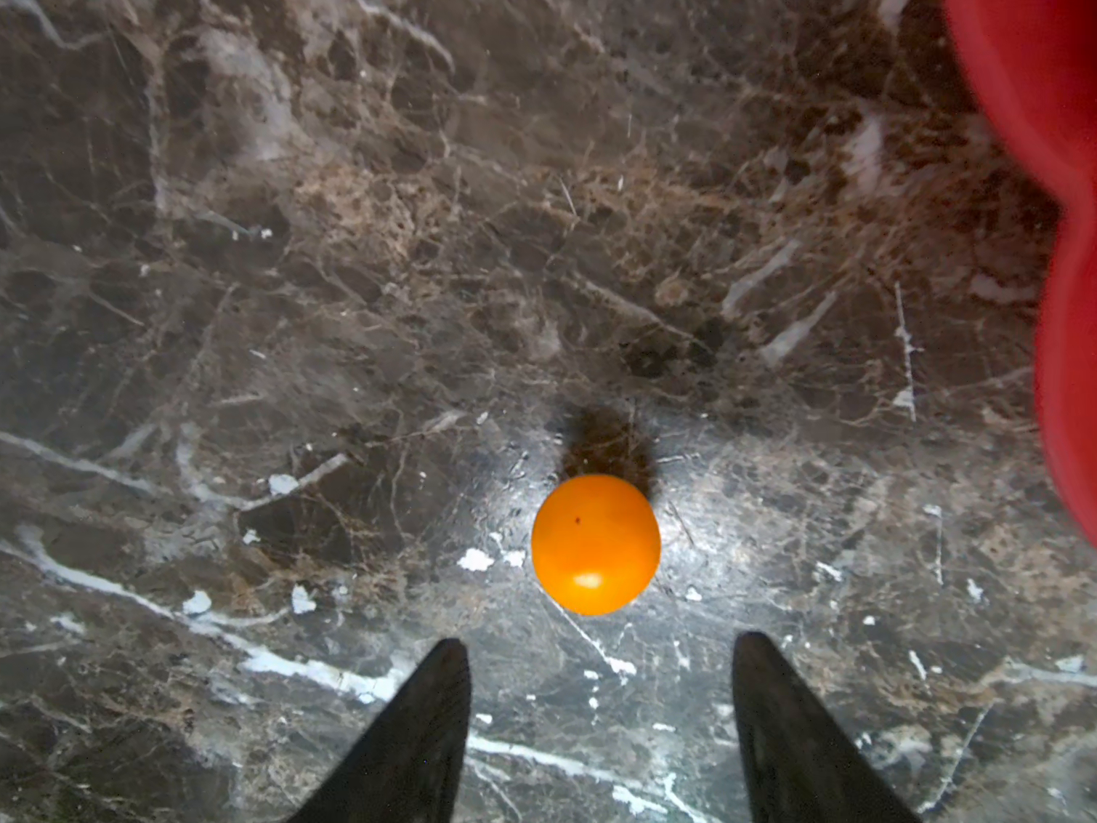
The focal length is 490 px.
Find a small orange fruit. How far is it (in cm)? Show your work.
Pixel: (596, 536)
Endpoints: (532, 544), (660, 544)
Apparent span = 660 - 532 = 128 px
True span: about 3.2 cm
Depth = focal length * true span / apparent span = 490 * 3.2 / 128 = 12.2 cm
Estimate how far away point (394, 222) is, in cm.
12.9
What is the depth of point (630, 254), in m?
0.126
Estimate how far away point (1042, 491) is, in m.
0.131
